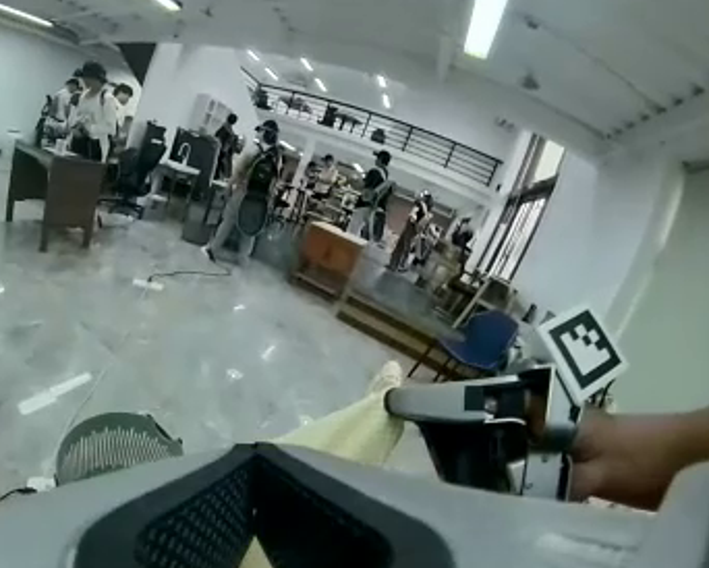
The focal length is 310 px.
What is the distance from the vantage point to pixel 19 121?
8.720 feet

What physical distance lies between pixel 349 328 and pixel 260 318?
0.98 meters

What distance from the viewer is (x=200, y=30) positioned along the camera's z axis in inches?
131.65

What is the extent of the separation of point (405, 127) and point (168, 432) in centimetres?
522.5

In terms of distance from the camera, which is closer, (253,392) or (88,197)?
(253,392)

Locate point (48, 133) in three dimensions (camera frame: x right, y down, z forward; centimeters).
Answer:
(-226.9, -124.9, 154.8)

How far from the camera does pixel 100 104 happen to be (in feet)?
6.29

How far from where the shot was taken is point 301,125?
4828 mm

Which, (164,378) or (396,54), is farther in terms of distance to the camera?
(396,54)

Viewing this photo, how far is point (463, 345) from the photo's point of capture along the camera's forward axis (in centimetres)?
267.7

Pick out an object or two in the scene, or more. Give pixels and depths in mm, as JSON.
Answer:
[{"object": "round green basket", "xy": [115, 438], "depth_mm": 699}]

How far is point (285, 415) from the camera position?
151.9 centimetres

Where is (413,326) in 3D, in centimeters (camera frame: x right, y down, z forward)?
(61.6, 43.3, 332.4)

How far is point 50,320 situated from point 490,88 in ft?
14.07

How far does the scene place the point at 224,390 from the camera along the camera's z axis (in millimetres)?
1456

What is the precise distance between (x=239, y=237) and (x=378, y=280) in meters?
1.97

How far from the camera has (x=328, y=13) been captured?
8.909 ft

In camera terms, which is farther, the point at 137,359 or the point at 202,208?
the point at 202,208
